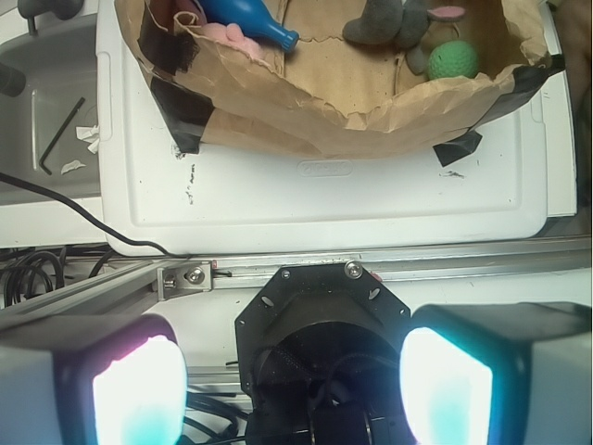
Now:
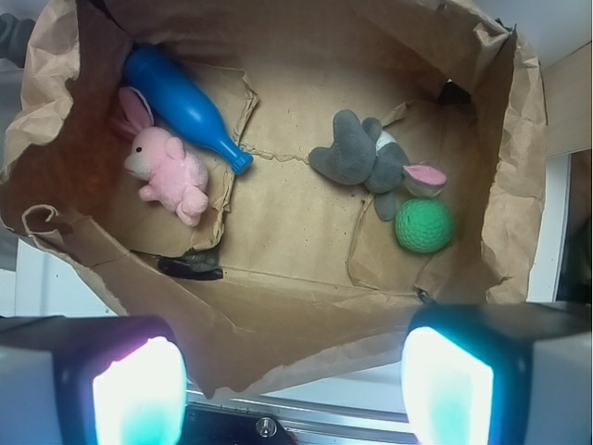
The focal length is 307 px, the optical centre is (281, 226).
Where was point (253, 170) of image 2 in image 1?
[297, 52]
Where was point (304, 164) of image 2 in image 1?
[339, 41]
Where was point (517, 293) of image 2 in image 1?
[538, 44]
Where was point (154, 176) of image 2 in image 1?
hidden
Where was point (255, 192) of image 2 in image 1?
[303, 71]
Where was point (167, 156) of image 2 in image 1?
[229, 40]
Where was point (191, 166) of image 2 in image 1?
[252, 44]
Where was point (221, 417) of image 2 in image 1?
[311, 269]
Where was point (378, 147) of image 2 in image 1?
[404, 0]
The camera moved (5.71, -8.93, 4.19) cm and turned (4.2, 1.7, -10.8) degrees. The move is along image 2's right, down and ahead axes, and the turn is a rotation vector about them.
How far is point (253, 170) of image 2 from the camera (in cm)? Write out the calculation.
Match in image 1: (297, 52)
Lens distortion: small
Without the rotation = (297, 52) rotated by (-4.2, -1.7, 10.8) degrees = (316, 86)
Shift in y = 86 - 170 = -84 px
Pixels from centre = 86 - 226 = -140 px
Depth = (focal length * move down - pixels from centre * move ahead) / shift = (307 * (-8.93) - (-140) * 4.19) / (-84) = (-2741.51 - (-586.6)) / (-84) = -2154.91 / (-84) = 25.7 cm
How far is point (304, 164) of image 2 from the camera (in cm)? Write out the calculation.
Match in image 1: (339, 41)
Lens distortion: too large to triangulate
Estimated depth ≈ 25.0 cm
